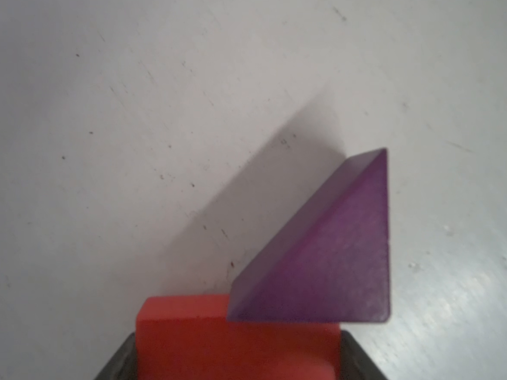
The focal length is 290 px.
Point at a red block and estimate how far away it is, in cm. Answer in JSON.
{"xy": [213, 364], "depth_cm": 7.9}
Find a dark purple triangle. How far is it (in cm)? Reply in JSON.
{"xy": [316, 276], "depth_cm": 7.2}
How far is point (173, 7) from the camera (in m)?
0.100
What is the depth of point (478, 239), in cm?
9.2
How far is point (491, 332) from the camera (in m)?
0.093
